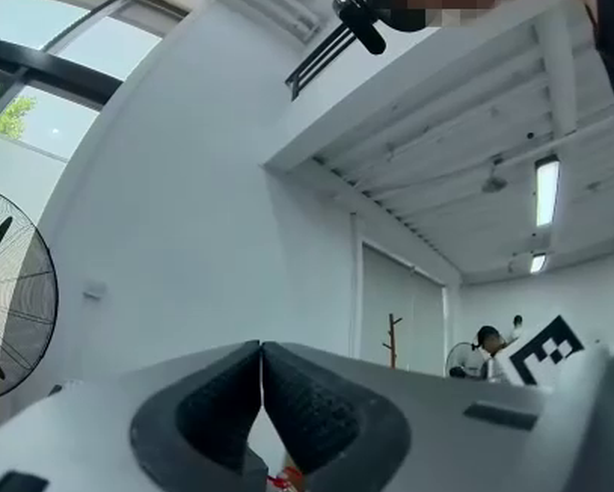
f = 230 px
I'd like the distance from the camera to the point at <334, 296>. (Unit: m) Tell me briefly.
Answer: 2.28 m or so.
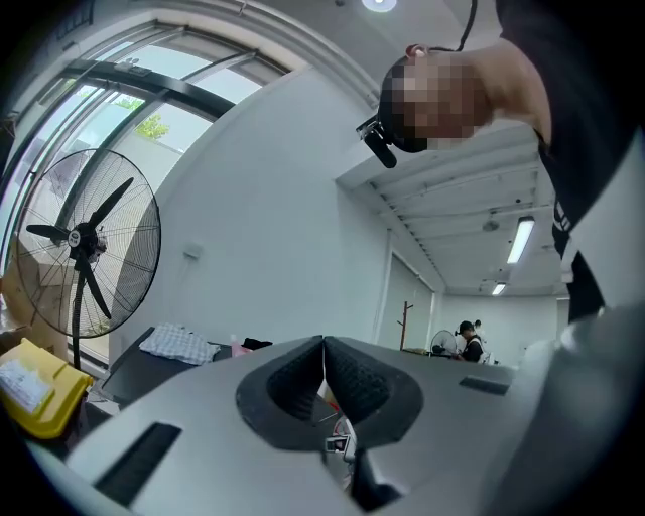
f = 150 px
I'd like the distance from the camera to the point at <185, 321>. (Unit: m) Tell me briefly.
Answer: 0.75 m or so.
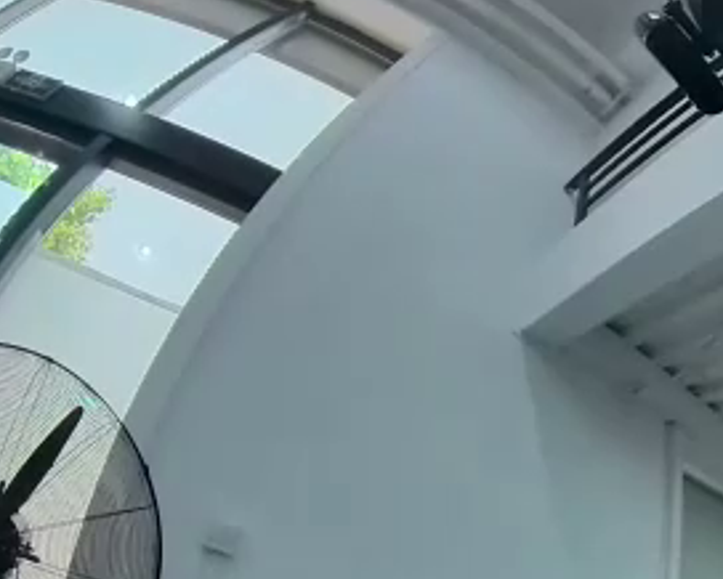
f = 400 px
I'd like the distance from the camera to the point at <434, 86>. (Unit: m) Tell me briefly.
Answer: 2.84 m or so.
